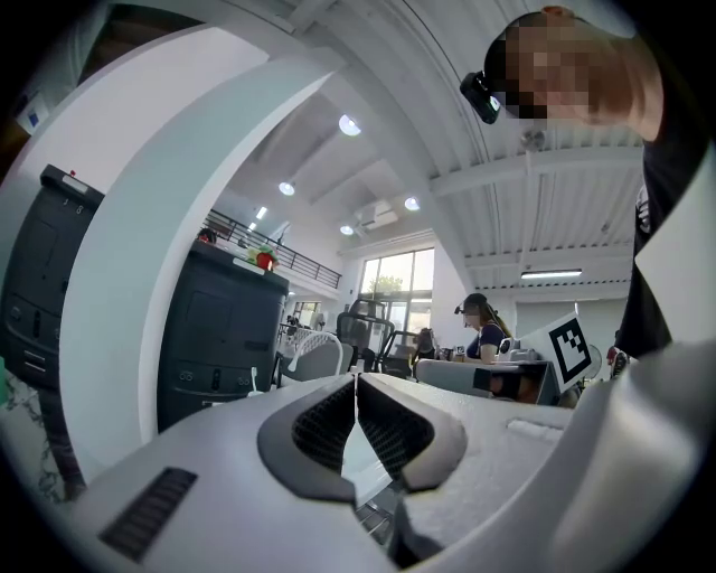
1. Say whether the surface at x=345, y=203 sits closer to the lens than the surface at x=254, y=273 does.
no
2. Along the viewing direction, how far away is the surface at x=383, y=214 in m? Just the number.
5.62
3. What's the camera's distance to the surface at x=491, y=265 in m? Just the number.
2.73
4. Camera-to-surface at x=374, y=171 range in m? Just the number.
4.09
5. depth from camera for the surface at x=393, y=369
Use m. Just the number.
1.90
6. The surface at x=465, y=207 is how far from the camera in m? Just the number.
1.94
